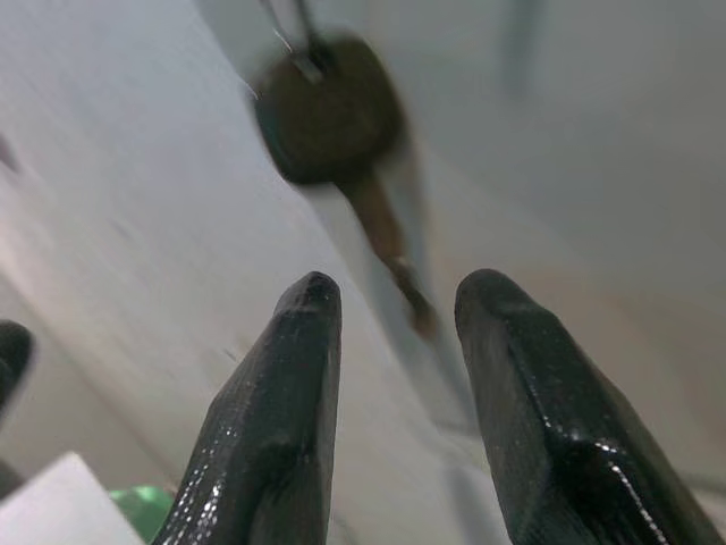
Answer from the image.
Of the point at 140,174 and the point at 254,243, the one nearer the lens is the point at 254,243.
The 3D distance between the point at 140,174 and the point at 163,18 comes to 114 millimetres.
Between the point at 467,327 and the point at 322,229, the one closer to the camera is the point at 467,327.
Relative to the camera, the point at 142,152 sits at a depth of 231 millimetres.
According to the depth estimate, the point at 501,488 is 75 millimetres from the camera.
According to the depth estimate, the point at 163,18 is 156 millimetres from the camera.
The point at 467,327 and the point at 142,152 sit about 203 millimetres from each other.
